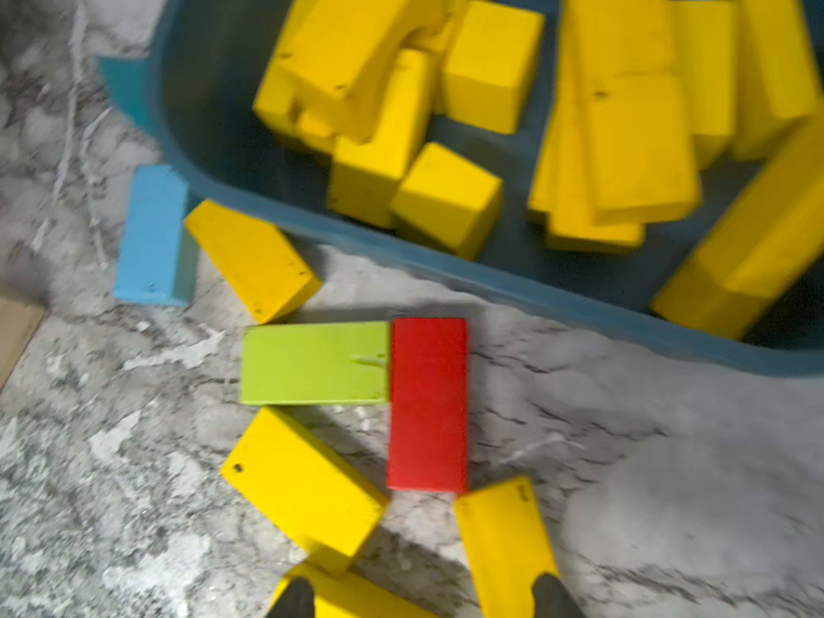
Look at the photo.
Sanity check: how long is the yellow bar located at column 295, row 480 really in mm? around 60 mm
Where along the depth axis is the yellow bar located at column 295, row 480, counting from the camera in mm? around 182 mm
